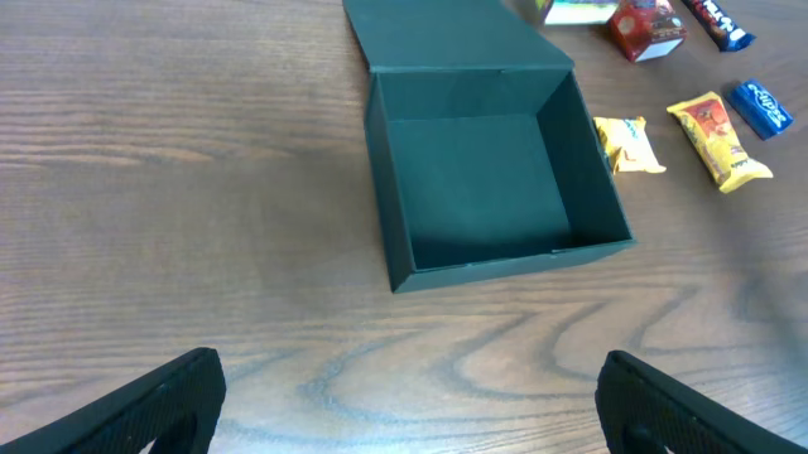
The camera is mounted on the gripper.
Estimate the camera's range to the blue wrapper at pixel (734, 39). 54.7cm
What is the maximum extent of the small blue packet at pixel (753, 101)? 7.6cm
